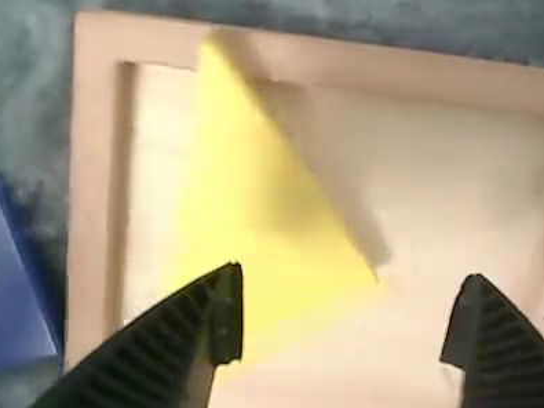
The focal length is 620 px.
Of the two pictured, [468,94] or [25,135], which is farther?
[25,135]

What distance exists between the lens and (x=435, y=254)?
0.493ft

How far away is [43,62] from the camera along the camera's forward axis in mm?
149

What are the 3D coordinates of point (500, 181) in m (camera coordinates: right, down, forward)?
(0.053, -0.005, 0.142)

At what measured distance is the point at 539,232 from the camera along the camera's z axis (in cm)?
14.4

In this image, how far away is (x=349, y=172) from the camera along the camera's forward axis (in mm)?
146

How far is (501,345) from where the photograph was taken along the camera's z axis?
0.335 ft

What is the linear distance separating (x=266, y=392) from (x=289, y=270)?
3.8 centimetres

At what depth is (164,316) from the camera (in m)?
0.11

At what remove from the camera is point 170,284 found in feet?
0.52

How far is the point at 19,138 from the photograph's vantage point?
155 millimetres

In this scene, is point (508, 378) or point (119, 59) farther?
point (119, 59)

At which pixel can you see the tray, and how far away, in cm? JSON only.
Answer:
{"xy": [360, 65], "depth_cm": 13.4}

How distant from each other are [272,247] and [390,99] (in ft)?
0.15

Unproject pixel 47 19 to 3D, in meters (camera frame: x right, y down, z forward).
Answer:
(-0.052, -0.043, 0.146)

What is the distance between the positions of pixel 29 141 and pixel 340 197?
0.08 m

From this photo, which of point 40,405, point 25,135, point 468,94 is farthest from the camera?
point 25,135

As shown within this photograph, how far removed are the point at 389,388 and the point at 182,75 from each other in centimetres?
9.5

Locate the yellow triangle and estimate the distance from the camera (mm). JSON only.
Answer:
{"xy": [251, 215], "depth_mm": 147}
